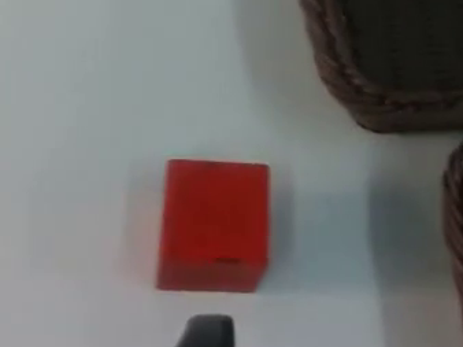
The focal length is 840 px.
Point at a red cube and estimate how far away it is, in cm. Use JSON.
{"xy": [217, 216], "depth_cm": 37.8}
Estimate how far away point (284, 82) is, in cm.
47.3
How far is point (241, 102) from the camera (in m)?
0.463
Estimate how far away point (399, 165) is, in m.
0.459
